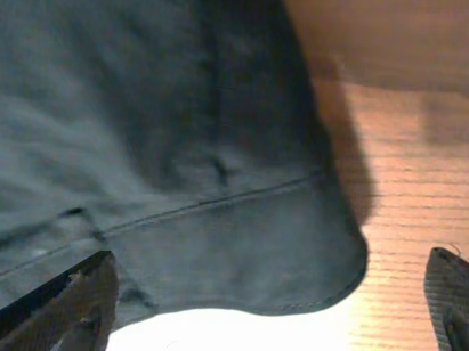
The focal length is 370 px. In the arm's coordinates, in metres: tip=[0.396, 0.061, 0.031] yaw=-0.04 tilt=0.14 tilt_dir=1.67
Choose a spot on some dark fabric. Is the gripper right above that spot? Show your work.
Dark fabric: at (118, 133)
Spot straight below the gripper: (270, 213)
Error right in the image ≈ -0.052 m
Error up in the image ≈ 0.028 m
Image right, in the arm's axes = (cos(yaw), sin(yaw)) = (cos(-0.04), sin(-0.04)) = (0.999, -0.040)
Image up, in the arm's axes = (-sin(yaw), cos(yaw)) = (0.040, 0.999)
Move = error right * image right + error up * image up = -0.052 * (0.999, -0.040) + 0.028 * (0.040, 0.999) = (-0.051, 0.030) m
New position = tip + move = (0.396, 0.061) + (-0.051, 0.030) = (0.345, 0.091) m
Length of the move = sqrt((-0.051)^2 + 0.030^2) = 0.059 m
Lined up (within 0.02 m)? 0.059 >= 0.02, so no
